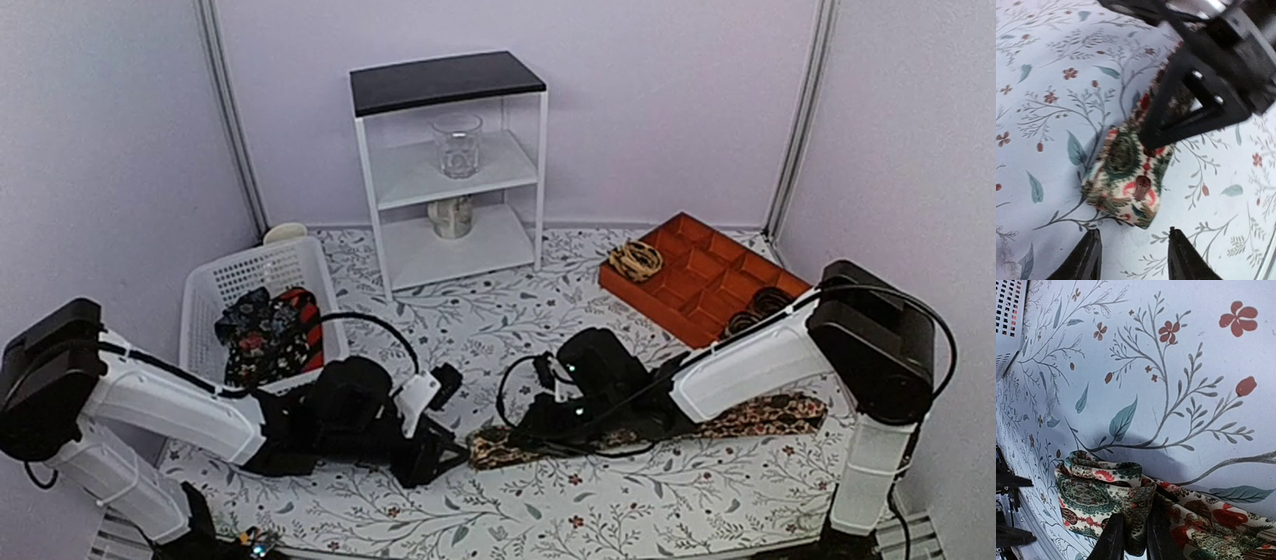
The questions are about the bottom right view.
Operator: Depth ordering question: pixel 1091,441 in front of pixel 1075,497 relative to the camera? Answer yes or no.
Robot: no
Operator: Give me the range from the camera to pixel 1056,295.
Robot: 0.18 meters
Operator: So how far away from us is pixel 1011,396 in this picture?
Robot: 0.31 meters
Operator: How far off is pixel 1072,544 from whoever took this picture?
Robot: 0.19 meters
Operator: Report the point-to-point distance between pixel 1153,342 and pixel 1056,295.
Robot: 0.16 meters
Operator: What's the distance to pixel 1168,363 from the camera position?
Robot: 0.09 meters
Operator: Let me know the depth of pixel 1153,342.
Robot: 0.10 meters
